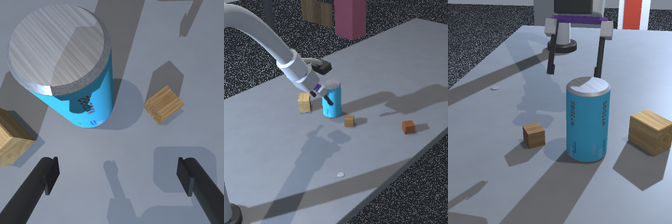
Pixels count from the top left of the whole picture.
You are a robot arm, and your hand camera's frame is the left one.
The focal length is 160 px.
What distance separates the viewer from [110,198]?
18.7 cm

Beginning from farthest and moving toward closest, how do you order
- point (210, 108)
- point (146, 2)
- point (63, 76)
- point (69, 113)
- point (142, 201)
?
point (146, 2) > point (210, 108) > point (142, 201) > point (69, 113) > point (63, 76)

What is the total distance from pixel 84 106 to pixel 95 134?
90mm

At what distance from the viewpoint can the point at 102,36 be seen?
0.099m

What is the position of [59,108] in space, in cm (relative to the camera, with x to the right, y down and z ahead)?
(-3.9, -0.3, 12.1)

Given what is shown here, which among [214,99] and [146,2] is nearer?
[214,99]

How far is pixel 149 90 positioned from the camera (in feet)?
0.720

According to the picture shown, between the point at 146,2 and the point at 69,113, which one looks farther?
the point at 146,2

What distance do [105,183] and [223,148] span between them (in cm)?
14.8

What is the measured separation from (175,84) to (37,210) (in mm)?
229

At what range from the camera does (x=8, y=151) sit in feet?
0.564

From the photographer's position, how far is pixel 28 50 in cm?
9.8

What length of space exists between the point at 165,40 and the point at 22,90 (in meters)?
0.216

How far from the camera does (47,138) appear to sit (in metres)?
0.206

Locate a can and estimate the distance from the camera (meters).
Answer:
(65, 62), 0.095 meters

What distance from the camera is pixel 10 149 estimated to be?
0.172 meters

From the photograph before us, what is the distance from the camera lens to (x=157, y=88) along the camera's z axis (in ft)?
0.721

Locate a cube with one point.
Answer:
(163, 104)

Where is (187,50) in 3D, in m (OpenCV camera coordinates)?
(0.109, -0.088, 0.234)
